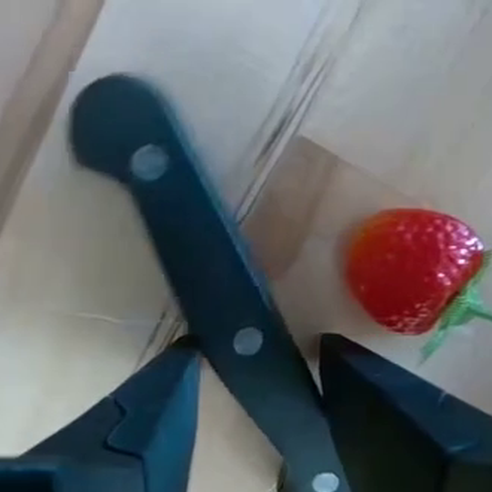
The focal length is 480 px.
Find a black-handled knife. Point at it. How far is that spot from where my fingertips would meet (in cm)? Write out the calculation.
Where the fingertips would meet: pixel (268, 349), depth: about 10.9 cm
Black-handled knife: pixel (130, 143), depth: about 8.8 cm
Ahead = object depth - fingertip depth = 8.8 - 10.9 = -2.1 cm
Right of the fingertips: about -2.7 cm
Down from the fingertips: about -4.1 cm
Total distance = sqrt(ahead^2 + right^2 + down^2) = sqrt((-2.1)^2 + (-2.7)^2 + (-4.1)^2) = 5.3 cm
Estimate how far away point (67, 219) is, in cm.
9.4
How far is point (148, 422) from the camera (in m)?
0.065
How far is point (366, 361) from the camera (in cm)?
8.8
